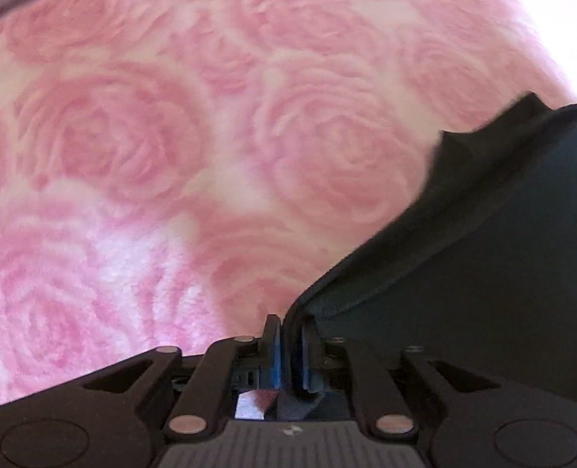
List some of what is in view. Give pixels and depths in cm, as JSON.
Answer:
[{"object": "rose-print blanket", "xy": [108, 148], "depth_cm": 20.0}]

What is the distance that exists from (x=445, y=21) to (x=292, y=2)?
0.580ft

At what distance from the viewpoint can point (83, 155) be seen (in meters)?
0.196

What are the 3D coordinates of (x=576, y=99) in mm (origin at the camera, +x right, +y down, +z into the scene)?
(382, -186, 326)

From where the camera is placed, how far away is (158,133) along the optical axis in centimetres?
21.0

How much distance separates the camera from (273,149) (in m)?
0.223

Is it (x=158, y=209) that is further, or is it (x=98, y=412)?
(x=158, y=209)

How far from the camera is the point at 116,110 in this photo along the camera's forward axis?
0.683 ft

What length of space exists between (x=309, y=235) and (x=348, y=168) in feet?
0.183

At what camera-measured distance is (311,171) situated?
22.4 centimetres

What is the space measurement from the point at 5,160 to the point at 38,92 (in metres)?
0.058

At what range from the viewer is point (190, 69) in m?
0.228

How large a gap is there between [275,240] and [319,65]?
147mm

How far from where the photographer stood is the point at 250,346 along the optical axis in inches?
4.18

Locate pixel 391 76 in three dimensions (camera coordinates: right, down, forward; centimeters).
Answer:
(8.5, -13.3, 26.6)

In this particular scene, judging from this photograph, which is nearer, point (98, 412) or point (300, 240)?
point (98, 412)

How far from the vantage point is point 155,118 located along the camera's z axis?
0.212 metres

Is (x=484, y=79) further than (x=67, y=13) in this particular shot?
Yes
